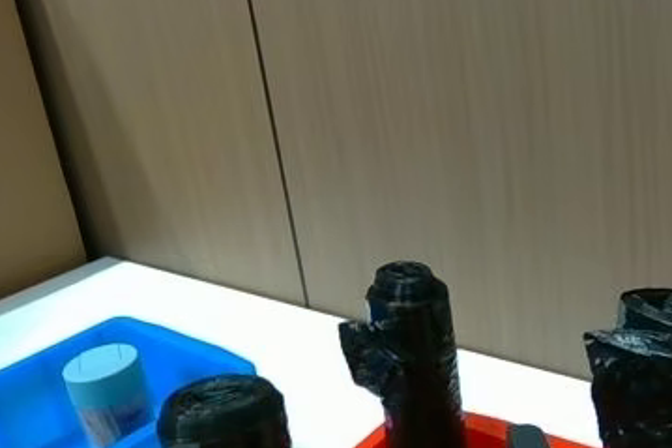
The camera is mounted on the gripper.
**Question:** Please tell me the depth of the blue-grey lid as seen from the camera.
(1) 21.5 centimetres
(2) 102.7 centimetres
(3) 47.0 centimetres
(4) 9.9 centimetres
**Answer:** (3)

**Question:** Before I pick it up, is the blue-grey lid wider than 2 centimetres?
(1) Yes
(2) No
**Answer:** (1)

